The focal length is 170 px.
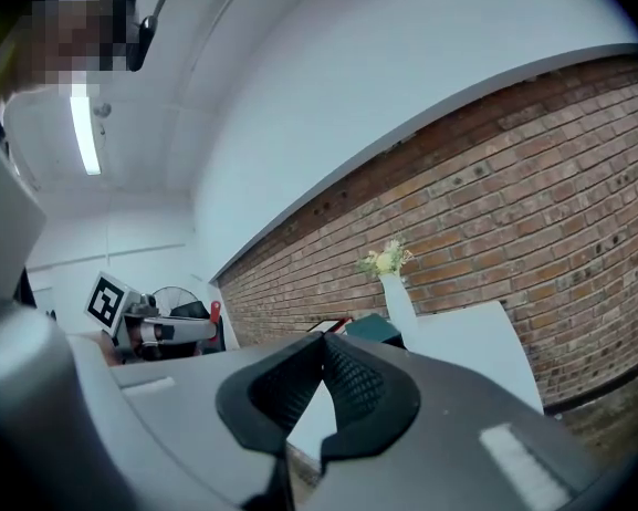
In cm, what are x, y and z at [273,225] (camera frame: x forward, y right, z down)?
(103.2, -28.8, -19.3)

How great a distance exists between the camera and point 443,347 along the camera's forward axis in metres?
0.371

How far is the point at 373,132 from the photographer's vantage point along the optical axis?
492 mm

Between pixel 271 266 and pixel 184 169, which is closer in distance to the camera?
pixel 271 266

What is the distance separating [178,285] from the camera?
2.140 meters

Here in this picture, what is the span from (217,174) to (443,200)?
6.356ft

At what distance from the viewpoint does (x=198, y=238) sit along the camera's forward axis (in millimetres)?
2377

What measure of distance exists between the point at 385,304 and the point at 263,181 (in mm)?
964

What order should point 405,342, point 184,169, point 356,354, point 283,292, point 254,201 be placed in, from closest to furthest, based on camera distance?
point 356,354, point 405,342, point 254,201, point 283,292, point 184,169

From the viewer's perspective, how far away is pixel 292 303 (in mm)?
1182

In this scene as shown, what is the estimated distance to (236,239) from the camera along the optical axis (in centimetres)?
132.8

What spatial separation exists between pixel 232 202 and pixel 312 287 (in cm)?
97.8

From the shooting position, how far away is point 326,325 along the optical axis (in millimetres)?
820

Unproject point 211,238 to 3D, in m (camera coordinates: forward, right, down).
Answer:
(1.837, -1.304, -0.205)

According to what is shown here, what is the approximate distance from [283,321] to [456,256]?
1.245m

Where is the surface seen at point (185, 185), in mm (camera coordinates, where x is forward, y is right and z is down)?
(2386, -2376, -1232)

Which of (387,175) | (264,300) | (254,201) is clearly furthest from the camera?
(264,300)

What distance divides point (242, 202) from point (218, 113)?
142.8cm

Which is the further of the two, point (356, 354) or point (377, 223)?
point (377, 223)

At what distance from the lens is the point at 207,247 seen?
2031mm

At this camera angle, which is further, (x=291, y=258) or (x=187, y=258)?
(x=187, y=258)

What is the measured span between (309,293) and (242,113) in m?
1.512

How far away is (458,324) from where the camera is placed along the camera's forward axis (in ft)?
1.418
